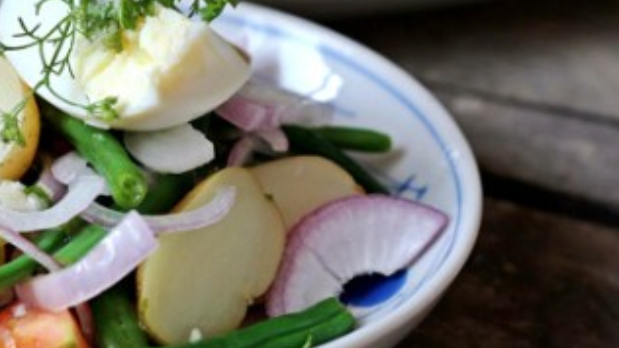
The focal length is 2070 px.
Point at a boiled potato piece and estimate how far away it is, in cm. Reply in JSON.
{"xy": [212, 264], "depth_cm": 40.0}
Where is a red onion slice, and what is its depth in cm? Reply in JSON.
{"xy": [349, 247], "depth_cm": 41.8}
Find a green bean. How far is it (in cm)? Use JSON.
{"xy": [238, 343], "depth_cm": 39.1}
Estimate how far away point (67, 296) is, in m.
0.391
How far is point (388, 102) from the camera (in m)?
0.462
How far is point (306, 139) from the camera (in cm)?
44.0
